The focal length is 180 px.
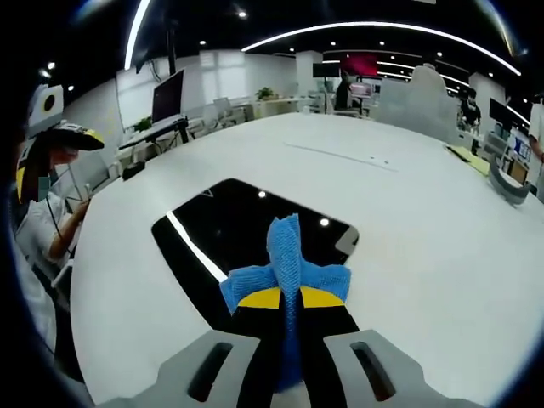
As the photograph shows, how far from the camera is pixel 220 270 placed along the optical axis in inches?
5.82

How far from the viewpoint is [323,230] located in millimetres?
178

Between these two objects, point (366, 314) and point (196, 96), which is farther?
point (196, 96)

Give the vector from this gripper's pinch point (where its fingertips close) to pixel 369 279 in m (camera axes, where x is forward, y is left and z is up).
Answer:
(0.004, -0.062, -0.005)

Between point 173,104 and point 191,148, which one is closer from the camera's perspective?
point 191,148

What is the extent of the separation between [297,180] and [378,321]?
224 mm

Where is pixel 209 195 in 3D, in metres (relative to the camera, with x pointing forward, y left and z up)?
(0.259, 0.112, 0.020)

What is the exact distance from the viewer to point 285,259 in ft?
0.39

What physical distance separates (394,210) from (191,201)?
288 mm

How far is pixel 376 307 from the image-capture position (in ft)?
0.36

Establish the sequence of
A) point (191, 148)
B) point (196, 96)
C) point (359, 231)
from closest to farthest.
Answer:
point (359, 231) → point (191, 148) → point (196, 96)

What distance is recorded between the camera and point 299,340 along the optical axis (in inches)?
3.16

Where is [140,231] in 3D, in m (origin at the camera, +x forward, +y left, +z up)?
(0.206, 0.214, -0.035)

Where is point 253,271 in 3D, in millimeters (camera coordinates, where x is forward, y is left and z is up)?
(125, 21, -46)

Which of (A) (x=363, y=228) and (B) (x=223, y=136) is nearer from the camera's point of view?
(A) (x=363, y=228)

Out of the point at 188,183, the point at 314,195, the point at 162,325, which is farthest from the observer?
the point at 188,183

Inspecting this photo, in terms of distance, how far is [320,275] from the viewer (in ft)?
0.39

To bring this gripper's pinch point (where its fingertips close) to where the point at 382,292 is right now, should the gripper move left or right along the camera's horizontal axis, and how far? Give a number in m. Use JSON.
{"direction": "right", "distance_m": 0.070}

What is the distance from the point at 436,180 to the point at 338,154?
0.726 feet

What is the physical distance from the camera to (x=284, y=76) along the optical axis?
494.8 cm

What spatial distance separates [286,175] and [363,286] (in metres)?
0.21

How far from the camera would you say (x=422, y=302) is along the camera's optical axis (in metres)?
0.10

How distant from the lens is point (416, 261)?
0.443 ft

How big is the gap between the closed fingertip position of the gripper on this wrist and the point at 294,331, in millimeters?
46

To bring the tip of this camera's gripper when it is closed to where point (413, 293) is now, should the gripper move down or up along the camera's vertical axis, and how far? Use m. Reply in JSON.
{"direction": "down", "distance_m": 0.017}

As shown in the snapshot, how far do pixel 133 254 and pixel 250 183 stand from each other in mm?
211

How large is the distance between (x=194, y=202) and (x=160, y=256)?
10.2 centimetres
